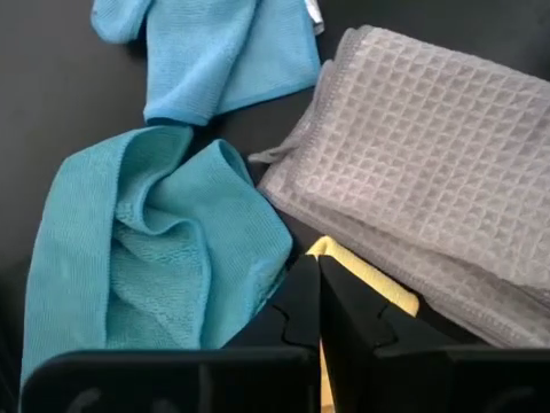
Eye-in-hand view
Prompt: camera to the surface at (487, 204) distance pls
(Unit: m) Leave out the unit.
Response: 0.168

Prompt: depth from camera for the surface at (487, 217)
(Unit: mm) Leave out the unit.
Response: 168

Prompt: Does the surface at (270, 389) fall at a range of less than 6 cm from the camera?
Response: Yep.

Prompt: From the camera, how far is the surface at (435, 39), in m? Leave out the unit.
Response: 0.217

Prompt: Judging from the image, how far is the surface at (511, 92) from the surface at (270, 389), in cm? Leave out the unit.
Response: 18.7

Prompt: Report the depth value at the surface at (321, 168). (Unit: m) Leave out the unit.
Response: 0.204

